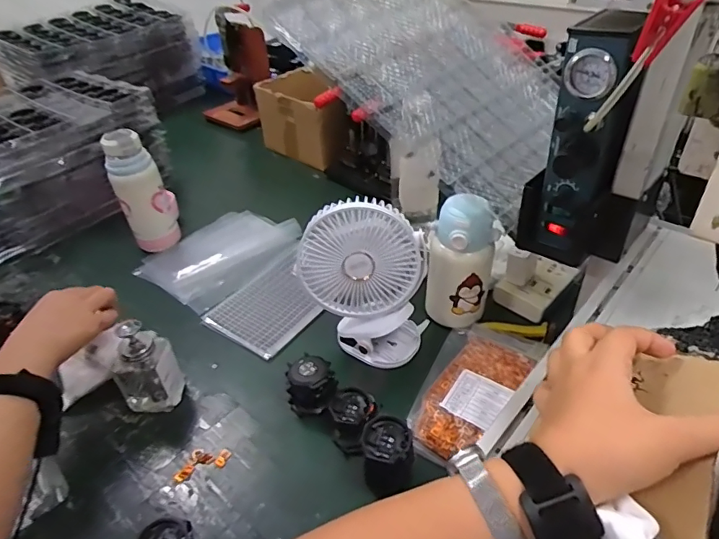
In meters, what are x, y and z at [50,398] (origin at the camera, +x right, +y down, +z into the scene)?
(-0.299, 0.125, 0.471)

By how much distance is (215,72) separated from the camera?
4.959 ft

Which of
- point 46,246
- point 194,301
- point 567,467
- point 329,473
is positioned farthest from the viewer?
point 46,246

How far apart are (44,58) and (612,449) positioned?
148.5 cm

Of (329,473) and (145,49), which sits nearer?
(329,473)

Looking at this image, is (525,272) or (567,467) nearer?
(567,467)

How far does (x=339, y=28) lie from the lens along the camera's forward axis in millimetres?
685

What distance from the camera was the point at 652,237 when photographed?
577 mm

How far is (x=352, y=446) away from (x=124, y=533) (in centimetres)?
23.5

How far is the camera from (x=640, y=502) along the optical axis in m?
0.27

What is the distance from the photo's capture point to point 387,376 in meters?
0.62

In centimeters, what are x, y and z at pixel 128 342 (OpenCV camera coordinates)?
(-25.3, 8.1, 53.5)

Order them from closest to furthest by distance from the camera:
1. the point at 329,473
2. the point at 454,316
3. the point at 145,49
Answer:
the point at 329,473 → the point at 454,316 → the point at 145,49

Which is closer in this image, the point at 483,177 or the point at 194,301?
the point at 483,177

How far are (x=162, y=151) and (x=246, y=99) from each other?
0.37 meters

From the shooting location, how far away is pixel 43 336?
1.610 feet

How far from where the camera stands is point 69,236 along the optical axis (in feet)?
3.02

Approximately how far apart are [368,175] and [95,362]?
606 millimetres

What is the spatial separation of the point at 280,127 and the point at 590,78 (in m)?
0.76

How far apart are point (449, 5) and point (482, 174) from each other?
1.097 ft

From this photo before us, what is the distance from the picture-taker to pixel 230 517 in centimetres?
47.8

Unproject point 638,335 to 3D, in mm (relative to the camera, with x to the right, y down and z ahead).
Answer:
(185, 44, 320)

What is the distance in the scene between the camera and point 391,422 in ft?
1.59
